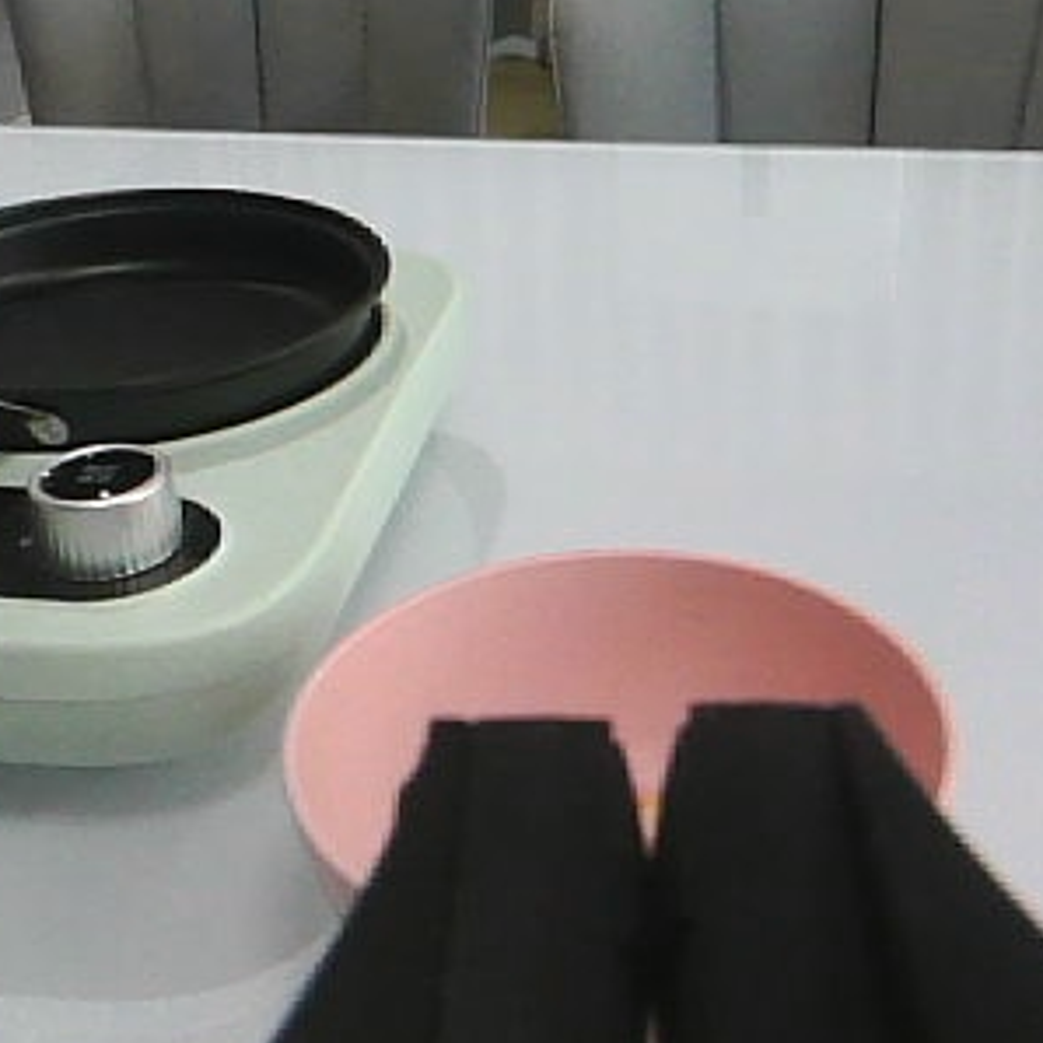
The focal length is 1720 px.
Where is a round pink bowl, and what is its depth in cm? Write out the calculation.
Location: (624, 638)
Edge pixels: (284, 752), (905, 646)
Span in pixels = sqrt((905 - 284)^2 + (752 - 646)^2) = 630 px
True span ≈ 13.0 cm
Depth = focal length * true span / span in pixels = 1720 * 13.0 / 630 = 35.5 cm
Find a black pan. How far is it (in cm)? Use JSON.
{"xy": [110, 316], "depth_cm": 54.5}
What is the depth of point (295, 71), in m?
1.82
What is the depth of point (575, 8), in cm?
127.1
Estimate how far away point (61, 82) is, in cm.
171.3
